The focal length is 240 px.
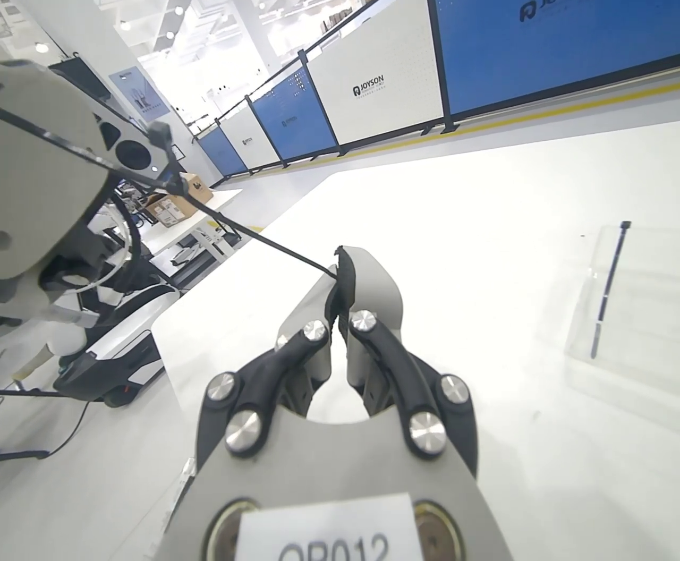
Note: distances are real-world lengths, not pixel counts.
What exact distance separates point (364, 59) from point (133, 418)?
122.10 inches

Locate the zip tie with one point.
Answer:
(240, 228)

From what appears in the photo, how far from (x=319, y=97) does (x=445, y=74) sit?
55.32 inches

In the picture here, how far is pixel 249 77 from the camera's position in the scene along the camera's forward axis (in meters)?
3.964

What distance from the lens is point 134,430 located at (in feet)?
3.993

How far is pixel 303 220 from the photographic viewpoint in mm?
508

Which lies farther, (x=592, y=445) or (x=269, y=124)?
(x=269, y=124)

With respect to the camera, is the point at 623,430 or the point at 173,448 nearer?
the point at 623,430

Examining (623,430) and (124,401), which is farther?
(124,401)

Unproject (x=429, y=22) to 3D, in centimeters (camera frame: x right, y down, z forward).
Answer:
(55.2, -176.8, 173.6)

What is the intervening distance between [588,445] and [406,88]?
104.07 inches

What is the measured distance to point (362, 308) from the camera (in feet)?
0.298

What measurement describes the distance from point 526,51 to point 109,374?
309.6 cm

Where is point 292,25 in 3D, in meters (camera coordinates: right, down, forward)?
(-0.947, -3.688, 3.660)

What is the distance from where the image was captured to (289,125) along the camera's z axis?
315.8 centimetres

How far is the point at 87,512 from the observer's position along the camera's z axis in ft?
3.303

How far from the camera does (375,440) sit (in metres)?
0.059

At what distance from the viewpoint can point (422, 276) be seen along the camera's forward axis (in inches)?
10.78
